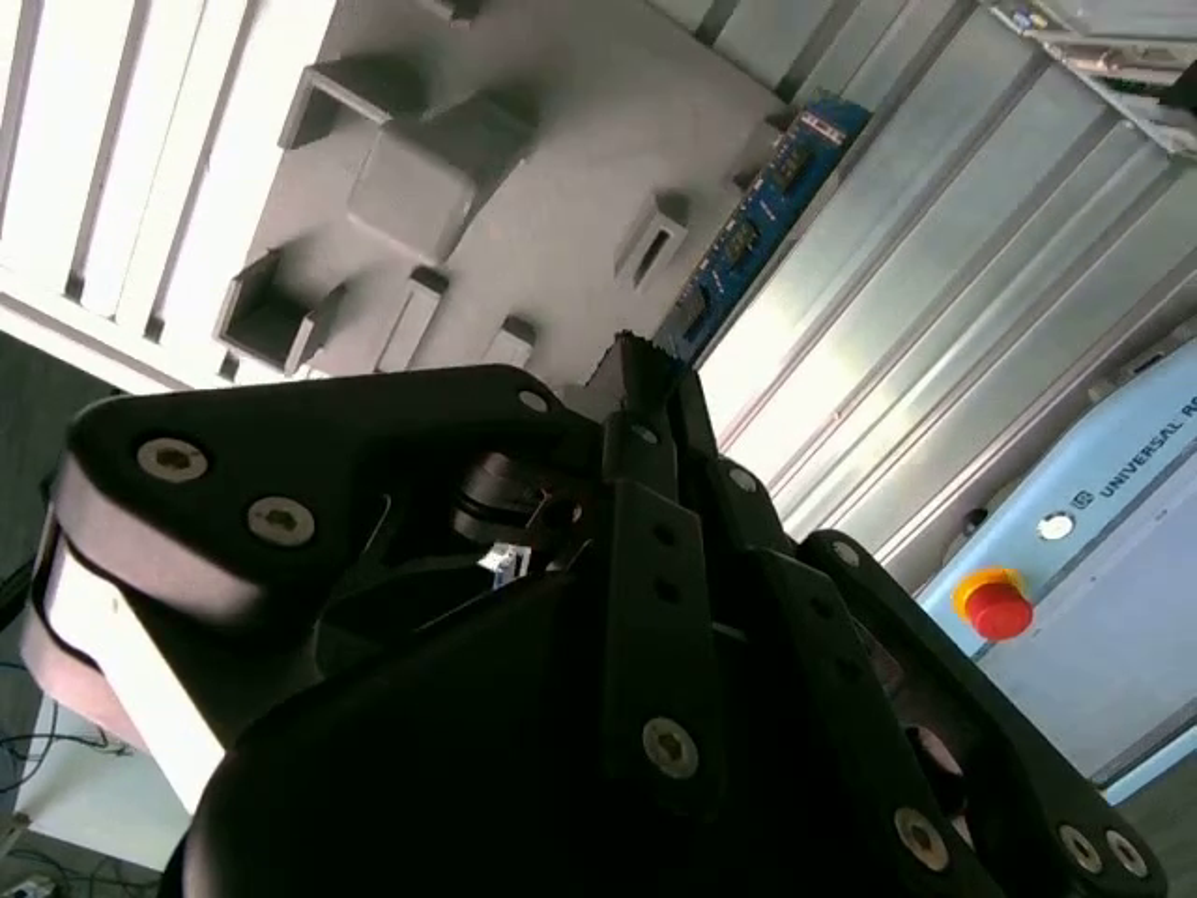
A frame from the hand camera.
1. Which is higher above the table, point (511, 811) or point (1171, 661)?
point (511, 811)
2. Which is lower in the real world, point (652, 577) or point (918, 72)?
point (918, 72)
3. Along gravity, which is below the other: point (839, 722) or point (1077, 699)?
point (1077, 699)
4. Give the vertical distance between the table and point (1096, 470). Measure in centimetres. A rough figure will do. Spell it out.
four centimetres
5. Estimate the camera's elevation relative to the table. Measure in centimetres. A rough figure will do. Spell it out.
thirty-three centimetres
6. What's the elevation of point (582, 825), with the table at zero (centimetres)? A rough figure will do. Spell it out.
twenty-nine centimetres
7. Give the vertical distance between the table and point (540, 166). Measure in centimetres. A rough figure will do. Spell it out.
zero centimetres
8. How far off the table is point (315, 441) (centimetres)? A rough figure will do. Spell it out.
twenty-six centimetres
